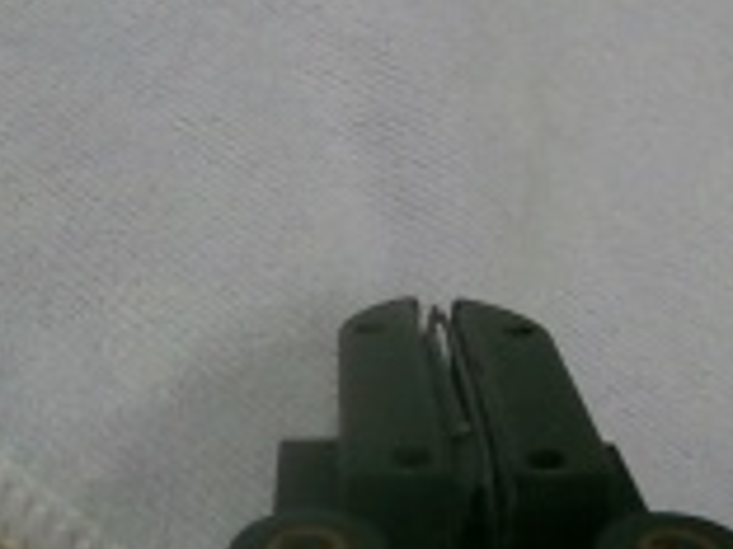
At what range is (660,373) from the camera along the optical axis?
0.508 ft

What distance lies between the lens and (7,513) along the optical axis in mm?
99

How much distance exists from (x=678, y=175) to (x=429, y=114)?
0.045 meters

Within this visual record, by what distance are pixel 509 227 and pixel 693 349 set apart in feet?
0.112

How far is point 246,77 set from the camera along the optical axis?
0.505 ft

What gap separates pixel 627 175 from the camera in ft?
0.560

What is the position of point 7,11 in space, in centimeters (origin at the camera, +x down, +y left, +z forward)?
(-3.7, 5.1, 14.4)

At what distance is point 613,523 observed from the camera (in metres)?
0.074

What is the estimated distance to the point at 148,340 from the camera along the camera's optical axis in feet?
0.406

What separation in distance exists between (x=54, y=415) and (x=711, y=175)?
0.117 meters

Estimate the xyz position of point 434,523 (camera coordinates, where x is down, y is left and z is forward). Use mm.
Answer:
(19, -5, 79)

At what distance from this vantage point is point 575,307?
15.7cm

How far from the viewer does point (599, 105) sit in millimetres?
175

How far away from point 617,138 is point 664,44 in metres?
0.025

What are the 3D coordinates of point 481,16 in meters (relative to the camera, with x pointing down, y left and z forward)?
(-0.043, -0.019, 0.175)

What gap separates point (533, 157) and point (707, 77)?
42 millimetres

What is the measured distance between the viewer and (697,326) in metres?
0.162
